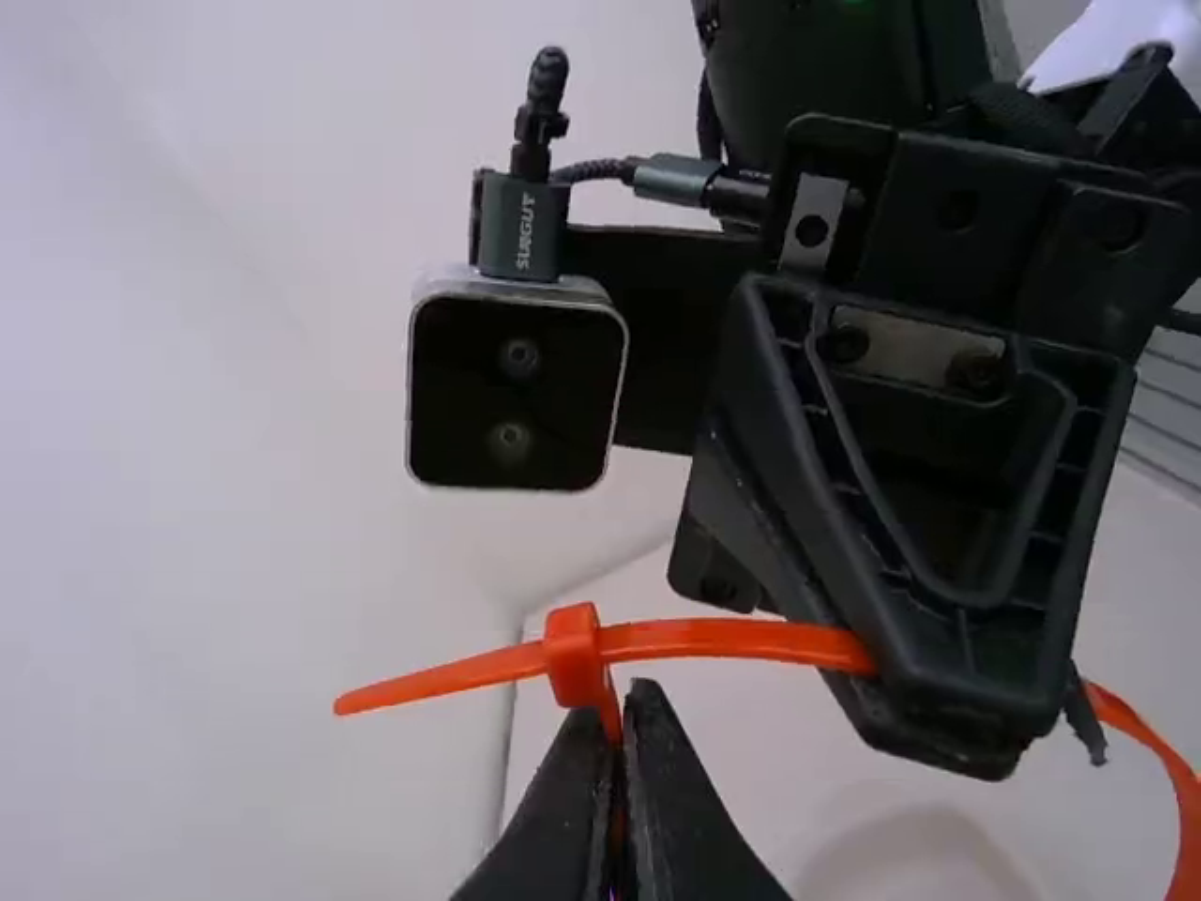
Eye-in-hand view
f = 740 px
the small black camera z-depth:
13.6 cm.
